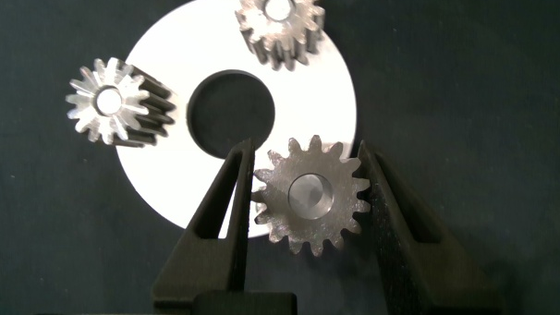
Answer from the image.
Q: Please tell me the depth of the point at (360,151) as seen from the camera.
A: 119mm
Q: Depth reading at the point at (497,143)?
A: 170mm
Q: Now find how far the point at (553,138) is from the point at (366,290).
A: 137mm
